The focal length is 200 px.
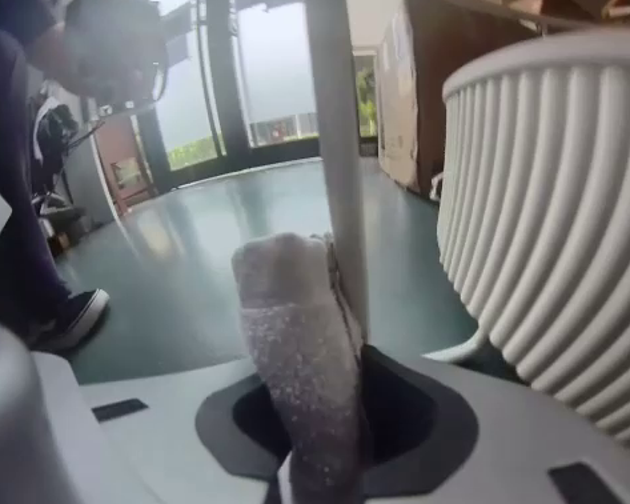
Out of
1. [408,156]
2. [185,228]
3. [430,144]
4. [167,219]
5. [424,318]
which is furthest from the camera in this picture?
[167,219]

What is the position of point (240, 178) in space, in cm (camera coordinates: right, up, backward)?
(-48.1, 46.5, -121.3)

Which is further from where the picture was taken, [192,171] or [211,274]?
[192,171]

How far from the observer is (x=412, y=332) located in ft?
0.554

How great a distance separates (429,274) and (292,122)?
1.414 m

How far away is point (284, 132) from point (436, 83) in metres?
1.207

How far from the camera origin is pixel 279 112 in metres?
1.221

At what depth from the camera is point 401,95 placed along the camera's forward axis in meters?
0.392

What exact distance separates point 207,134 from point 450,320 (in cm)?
179.2

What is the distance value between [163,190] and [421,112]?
2083mm

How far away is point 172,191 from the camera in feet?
5.018

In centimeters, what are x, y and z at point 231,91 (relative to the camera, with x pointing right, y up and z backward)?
(-61.1, 109.7, -113.0)

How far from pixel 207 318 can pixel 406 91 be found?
0.575m

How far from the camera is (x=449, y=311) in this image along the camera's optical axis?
0.176 m

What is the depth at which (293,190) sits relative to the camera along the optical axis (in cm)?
68.1

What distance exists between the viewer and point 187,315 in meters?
0.241

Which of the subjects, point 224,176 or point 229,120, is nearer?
point 229,120

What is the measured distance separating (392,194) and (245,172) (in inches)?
48.63

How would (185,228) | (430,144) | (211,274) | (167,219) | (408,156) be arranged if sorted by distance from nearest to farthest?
1. (211,274)
2. (430,144)
3. (408,156)
4. (185,228)
5. (167,219)

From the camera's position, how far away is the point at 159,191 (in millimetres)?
1616

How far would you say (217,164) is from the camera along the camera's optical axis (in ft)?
4.746

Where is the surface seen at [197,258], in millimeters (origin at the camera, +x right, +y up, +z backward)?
(-234, -13, -379)

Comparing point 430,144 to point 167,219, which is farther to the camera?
point 167,219
